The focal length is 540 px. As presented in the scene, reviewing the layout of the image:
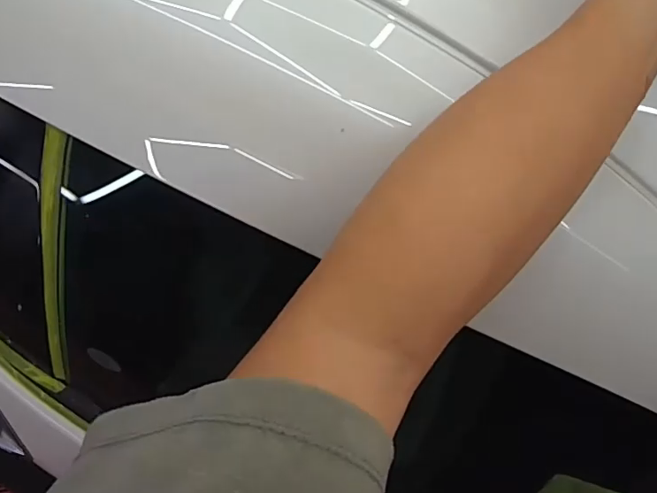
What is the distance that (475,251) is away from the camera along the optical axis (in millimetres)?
174

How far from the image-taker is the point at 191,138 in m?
0.28

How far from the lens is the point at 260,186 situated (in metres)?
0.28

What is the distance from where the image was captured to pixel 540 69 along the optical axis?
19.1 cm
